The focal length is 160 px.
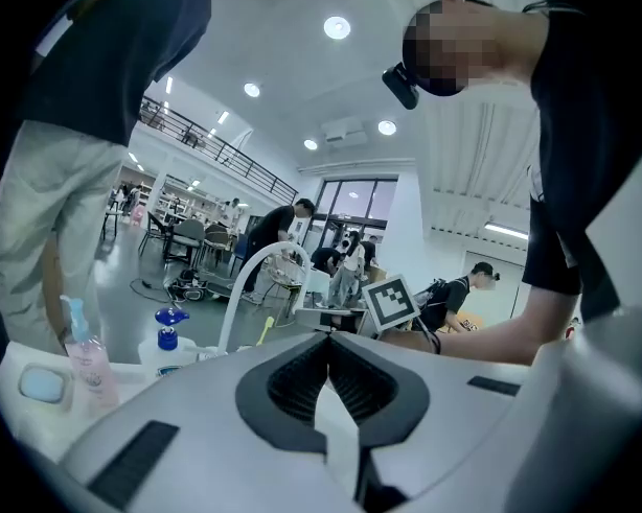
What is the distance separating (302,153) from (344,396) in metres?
7.498

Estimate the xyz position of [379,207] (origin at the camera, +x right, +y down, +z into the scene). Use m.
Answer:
(1.989, -1.687, 5.087)

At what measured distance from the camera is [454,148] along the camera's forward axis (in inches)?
52.15

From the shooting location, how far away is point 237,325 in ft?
4.235

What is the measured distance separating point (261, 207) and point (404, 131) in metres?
5.594

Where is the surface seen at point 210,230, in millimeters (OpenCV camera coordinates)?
(-1973, -459, 2486)

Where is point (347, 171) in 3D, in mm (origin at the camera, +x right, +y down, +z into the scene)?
(1004, -3218, 5499)

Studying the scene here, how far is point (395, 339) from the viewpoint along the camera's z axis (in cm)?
19.4

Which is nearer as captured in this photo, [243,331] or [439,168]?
[243,331]

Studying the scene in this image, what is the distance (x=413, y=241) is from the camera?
12.996 feet

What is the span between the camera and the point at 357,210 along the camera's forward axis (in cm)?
553.0

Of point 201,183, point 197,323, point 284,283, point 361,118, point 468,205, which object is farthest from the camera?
point 201,183

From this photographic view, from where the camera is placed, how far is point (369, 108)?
311.4 cm

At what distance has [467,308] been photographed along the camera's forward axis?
2.734 metres

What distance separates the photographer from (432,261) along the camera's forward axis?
142.85 inches

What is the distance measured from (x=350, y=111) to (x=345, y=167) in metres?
2.208

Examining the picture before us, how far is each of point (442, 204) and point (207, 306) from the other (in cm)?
381.2

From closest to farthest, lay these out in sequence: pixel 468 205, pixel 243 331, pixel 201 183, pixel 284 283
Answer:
pixel 243 331 < pixel 284 283 < pixel 468 205 < pixel 201 183

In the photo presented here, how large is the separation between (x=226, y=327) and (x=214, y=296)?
1.615m

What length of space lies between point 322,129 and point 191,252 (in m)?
5.119

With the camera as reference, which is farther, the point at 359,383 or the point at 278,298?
the point at 278,298

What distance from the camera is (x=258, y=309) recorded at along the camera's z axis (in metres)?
1.804

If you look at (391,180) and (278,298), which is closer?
(278,298)
